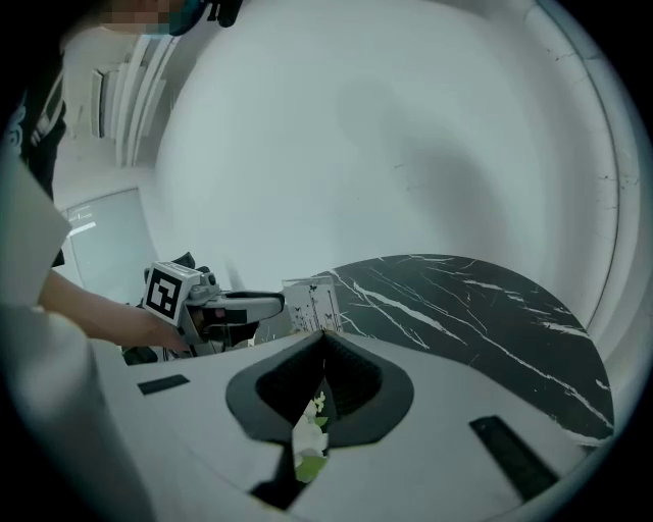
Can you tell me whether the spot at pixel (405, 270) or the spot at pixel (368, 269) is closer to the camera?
the spot at pixel (405, 270)
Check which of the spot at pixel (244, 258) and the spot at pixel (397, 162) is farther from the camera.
the spot at pixel (244, 258)
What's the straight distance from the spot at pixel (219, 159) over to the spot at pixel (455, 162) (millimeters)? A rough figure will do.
~1134 millimetres
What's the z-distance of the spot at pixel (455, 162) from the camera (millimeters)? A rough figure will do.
~328 millimetres
